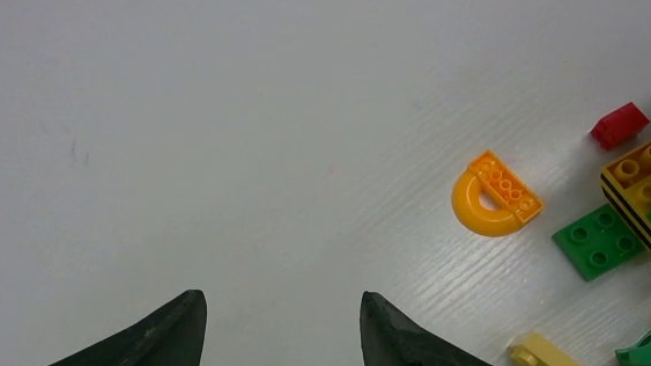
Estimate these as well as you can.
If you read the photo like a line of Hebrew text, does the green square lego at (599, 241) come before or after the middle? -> before
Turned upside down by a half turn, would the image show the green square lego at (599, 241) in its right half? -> no
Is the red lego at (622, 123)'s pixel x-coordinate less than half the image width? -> no
